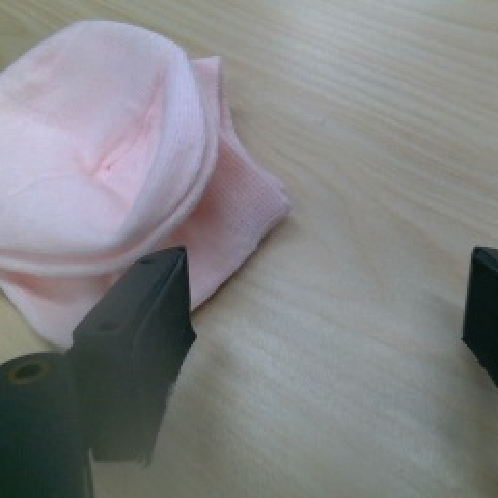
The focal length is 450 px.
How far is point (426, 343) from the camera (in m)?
0.109
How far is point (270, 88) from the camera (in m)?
0.164
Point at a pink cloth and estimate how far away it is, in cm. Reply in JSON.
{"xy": [88, 171], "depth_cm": 13.0}
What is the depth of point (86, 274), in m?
0.102
